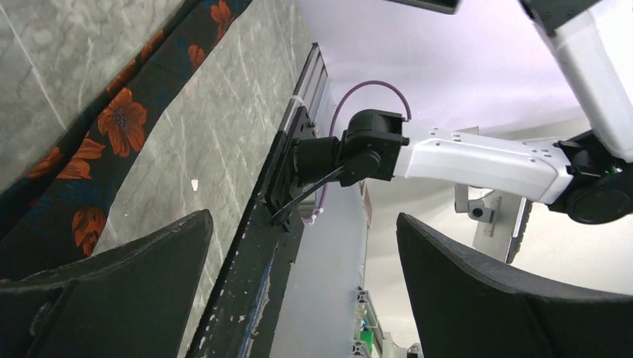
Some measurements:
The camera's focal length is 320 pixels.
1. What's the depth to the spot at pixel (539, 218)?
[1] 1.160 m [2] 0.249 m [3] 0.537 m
1
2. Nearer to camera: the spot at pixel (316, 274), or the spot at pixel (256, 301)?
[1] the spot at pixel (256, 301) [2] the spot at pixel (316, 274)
1
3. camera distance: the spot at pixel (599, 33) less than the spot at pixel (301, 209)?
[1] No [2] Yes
2
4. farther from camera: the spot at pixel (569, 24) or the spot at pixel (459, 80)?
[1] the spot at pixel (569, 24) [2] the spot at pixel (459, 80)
2
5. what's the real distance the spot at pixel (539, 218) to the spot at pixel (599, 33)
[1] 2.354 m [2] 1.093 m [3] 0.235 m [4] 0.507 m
2
